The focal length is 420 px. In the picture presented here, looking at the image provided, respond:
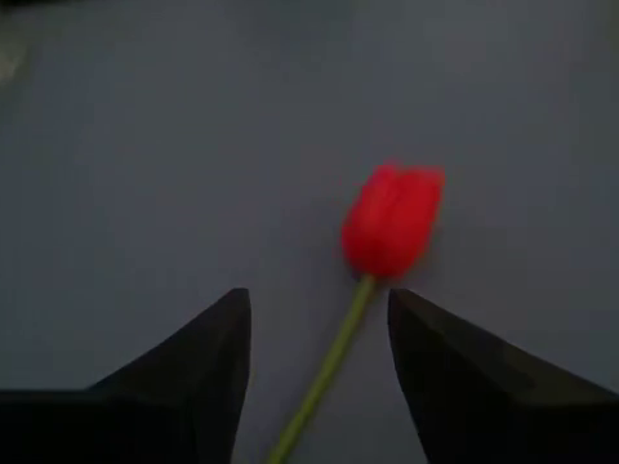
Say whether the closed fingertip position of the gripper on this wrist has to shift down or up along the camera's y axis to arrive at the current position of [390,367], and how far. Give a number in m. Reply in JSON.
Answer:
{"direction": "down", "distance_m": 0.030}

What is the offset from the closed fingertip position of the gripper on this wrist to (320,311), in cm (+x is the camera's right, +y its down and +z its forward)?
(0.0, 1.2, 5.6)

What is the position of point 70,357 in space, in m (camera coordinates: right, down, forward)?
(-0.095, 0.050, 0.158)

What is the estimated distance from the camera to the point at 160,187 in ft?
0.675

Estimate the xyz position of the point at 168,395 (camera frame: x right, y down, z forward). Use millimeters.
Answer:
(-19, 22, 55)

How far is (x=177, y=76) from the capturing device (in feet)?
0.841

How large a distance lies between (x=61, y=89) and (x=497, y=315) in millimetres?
276

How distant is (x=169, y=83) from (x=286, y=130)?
0.290ft

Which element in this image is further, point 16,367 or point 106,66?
point 106,66

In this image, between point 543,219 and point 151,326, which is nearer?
point 151,326

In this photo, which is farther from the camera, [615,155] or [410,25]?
[410,25]

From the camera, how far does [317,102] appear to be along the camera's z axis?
9.28 inches

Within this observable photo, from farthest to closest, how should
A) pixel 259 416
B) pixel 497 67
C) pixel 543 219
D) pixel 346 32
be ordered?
pixel 346 32 → pixel 497 67 → pixel 543 219 → pixel 259 416

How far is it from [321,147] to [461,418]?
163 millimetres

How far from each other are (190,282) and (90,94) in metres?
0.157

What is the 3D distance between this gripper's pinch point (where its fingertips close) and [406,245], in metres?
0.054

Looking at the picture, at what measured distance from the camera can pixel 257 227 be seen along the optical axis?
0.190 m

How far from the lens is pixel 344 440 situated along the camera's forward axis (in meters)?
0.140

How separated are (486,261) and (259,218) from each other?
98mm

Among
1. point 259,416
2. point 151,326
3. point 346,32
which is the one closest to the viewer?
point 259,416

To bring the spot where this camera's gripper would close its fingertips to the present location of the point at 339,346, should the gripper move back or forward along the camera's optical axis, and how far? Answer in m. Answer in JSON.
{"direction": "forward", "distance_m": 0.044}

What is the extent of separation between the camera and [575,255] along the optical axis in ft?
0.576

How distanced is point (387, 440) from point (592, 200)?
0.138 m

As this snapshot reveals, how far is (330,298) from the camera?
169 mm

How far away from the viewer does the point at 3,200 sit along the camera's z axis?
206 millimetres

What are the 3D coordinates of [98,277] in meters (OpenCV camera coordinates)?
(-0.093, 0.020, 0.178)

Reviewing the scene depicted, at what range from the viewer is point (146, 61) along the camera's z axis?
26.8 centimetres
